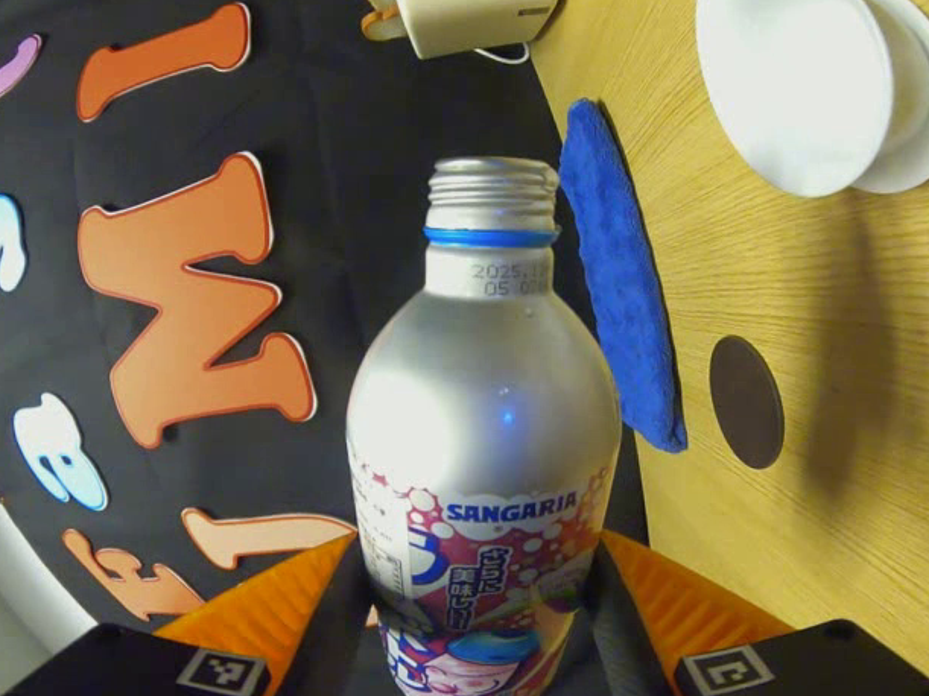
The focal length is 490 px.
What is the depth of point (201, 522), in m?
0.582
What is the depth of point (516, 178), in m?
0.089
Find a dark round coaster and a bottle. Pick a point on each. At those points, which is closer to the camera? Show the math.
Dark round coaster: pixel (747, 403), depth: about 27.3 cm
Bottle: pixel (484, 414), depth: about 8.7 cm
Depths: 8.7 < 27.3
Answer: bottle
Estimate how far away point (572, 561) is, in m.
0.102
